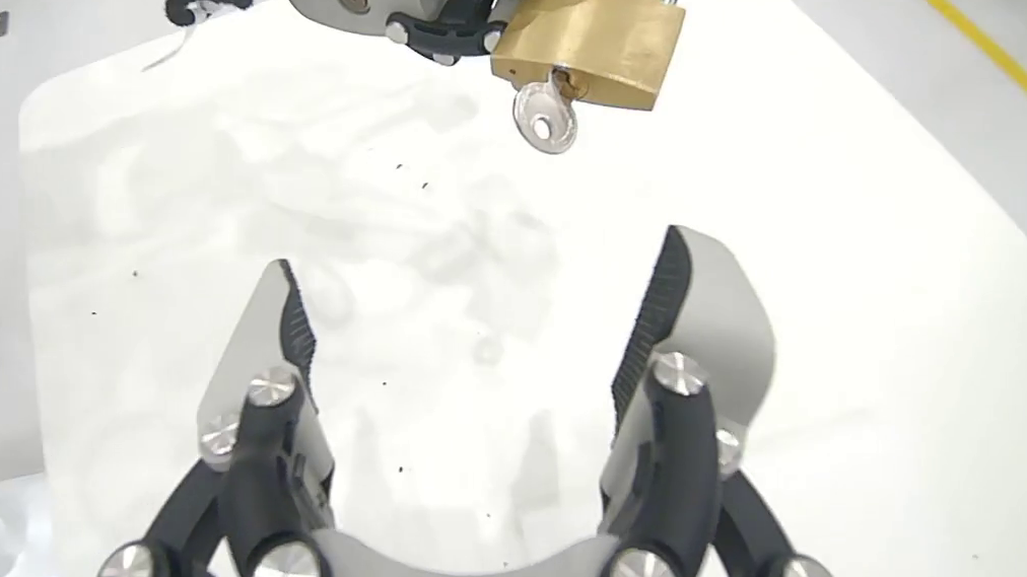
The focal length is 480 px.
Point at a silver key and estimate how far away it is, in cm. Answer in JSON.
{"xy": [545, 120], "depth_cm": 13.2}
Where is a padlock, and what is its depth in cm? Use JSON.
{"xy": [592, 45], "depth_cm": 12.7}
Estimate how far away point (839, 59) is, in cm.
34.8
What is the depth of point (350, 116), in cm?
34.1
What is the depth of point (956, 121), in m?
1.25
